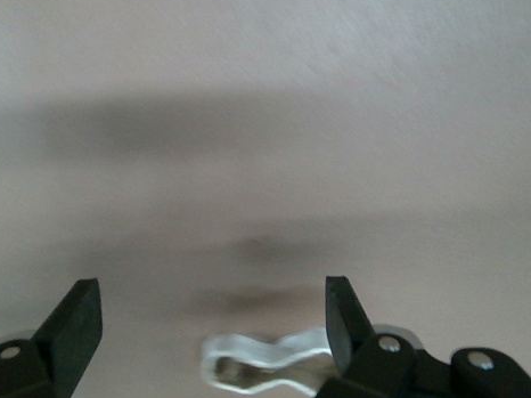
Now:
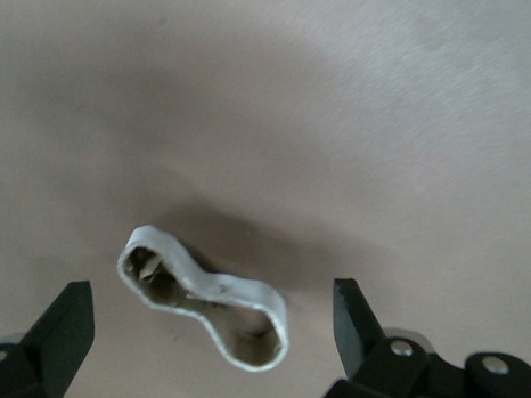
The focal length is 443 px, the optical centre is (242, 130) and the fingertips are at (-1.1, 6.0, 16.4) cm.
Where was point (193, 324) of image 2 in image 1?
[283, 388]
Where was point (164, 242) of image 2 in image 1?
[231, 343]
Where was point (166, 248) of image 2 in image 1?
[234, 347]
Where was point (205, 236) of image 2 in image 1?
[259, 315]
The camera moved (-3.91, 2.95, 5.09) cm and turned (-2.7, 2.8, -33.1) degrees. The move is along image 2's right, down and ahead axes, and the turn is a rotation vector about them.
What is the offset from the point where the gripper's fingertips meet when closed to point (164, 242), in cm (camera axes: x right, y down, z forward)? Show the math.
Match in image 1: (231, 343)
Lens distortion: small
Without the rotation = (231, 343) rotated by (2.7, -2.8, 33.1) degrees = (103, 275)
Shift in x = 103 - 164 = -61 px
Pixels from centre = 103 - 242 = -139 px
Depth = (focal length × move right - pixels from centre × move ahead) / shift = (443 × (-3.91) - (-139) × 5.09) / (-61) = (-1732.13 - (-707.51)) / (-61) = -1024.62 / (-61) = 16.8 cm
Right of the camera = (x - centre x) × depth / focal length = (164 - 242) × 16.8 / 443 = -3.0 cm
Down from the camera = (y - centre y) × depth / focal length = (242 - 130) × 16.8 / 443 = 4.2 cm
Offset = (right, down, depth) - fingertips = (-3.0, 4.2, 16.8) - (-1.1, 6.0, 16.4) = (-1.9, -1.8, 0.4) cm
If I closed now, would that point be between the fingertips? maybe
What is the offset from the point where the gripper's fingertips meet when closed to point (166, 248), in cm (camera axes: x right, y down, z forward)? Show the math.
Match in image 1: (234, 347)
Lens distortion: small
Without the rotation = (234, 347) rotated by (2.7, -2.8, 33.1) degrees = (104, 280)
Shift in x = 104 - 166 = -62 px
Pixels from centre = 104 - 242 = -138 px
Depth = (focal length × move right - pixels from centre × move ahead) / shift = (443 × (-3.91) - (-138) × 5.09) / (-62) = (-1732.13 - (-702.42)) / (-62) = -1029.71 / (-62) = 16.6 cm
Right of the camera = (x - centre x) × depth / focal length = (166 - 242) × 16.6 / 443 = -2.8 cm
Down from the camera = (y - centre y) × depth / focal length = (248 - 130) × 16.6 / 443 = 4.4 cm
Offset = (right, down, depth) - fingertips = (-2.8, 4.4, 16.6) - (-1.1, 6.0, 16.4) = (-1.7, -1.6, 0.2) cm
If I closed now, would that point be between the fingertips? maybe
